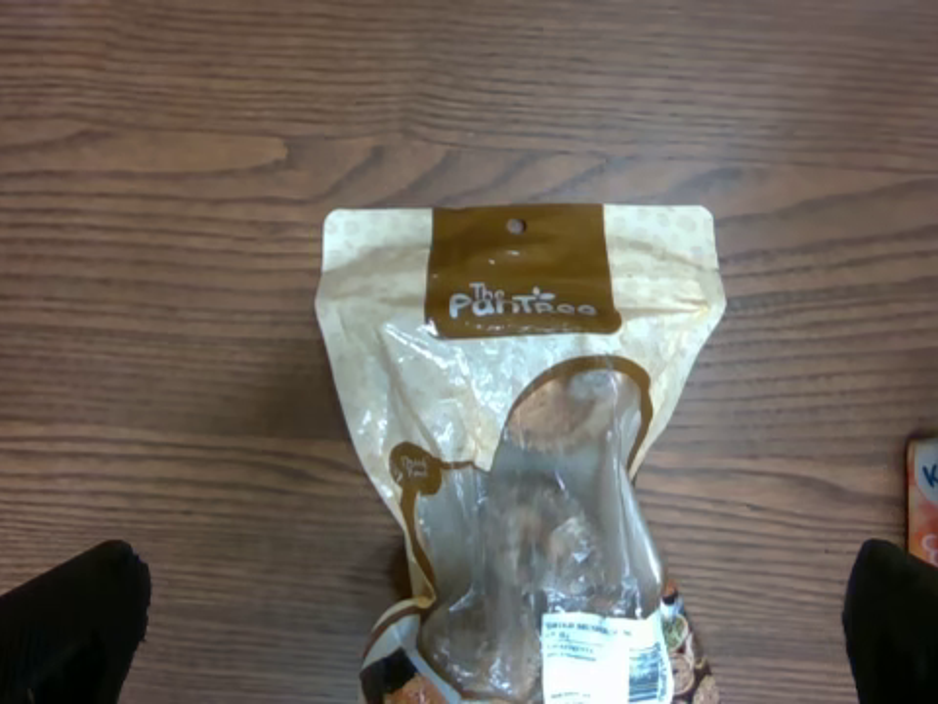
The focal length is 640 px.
The brown snack pouch at pixel column 516, row 319 sideways from the fingers: how far?
Right 0.5in.

Measure how far the white label at pixel column 604, row 654 sits above or below the gripper's centerline in the wrist view.
1. up 5.0in
2. down 5.0in
2

what is distance of the white label at pixel column 604, row 654 to the camera
1. 18.5in
2. 9.0in
2

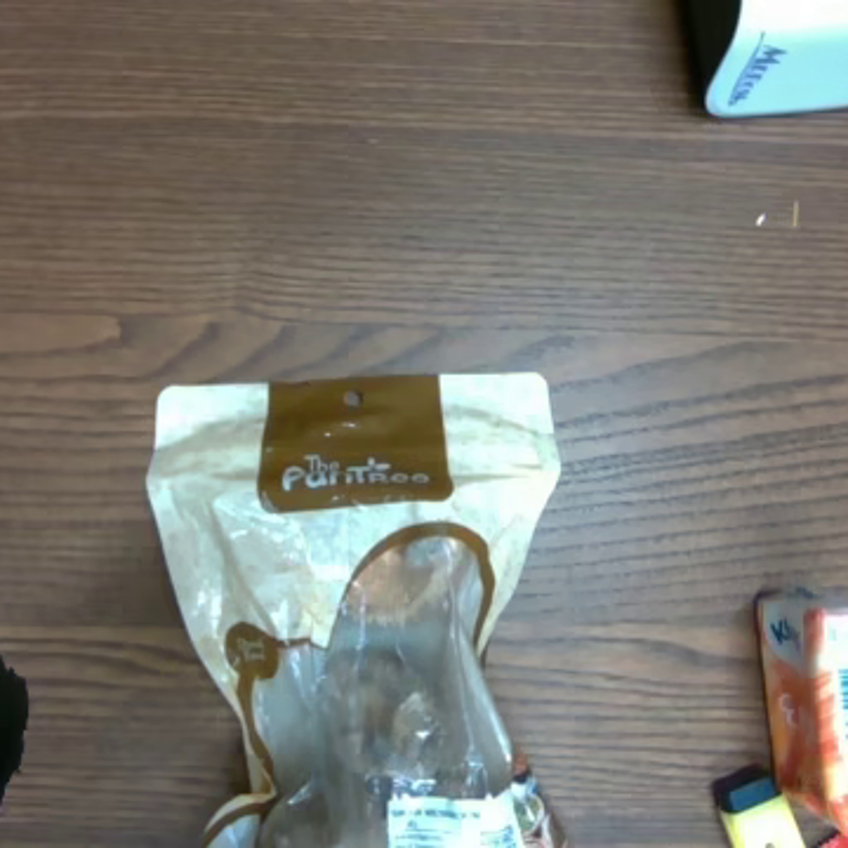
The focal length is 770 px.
The brown snack pouch at pixel column 347, row 493 sideways from the fingers: how far?
1. right 1.1in
2. left 1.1in
2

what is distance of the brown snack pouch at pixel column 347, row 493 to the camera
1. 18.9in
2. 10.8in
2

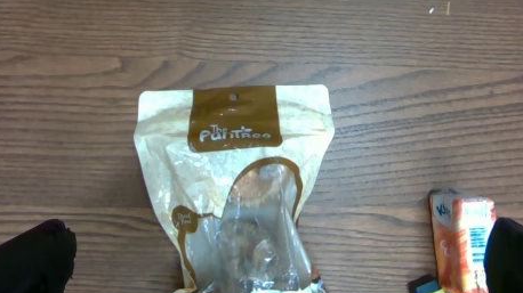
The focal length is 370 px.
The brown snack pouch at pixel column 231, row 143 sideways from the fingers: how far?
1. left 1.1in
2. right 1.1in
1

what is distance of the brown snack pouch at pixel column 231, row 143 to the camera
1. 22.1in
2. 5.3in
3. 10.8in
3

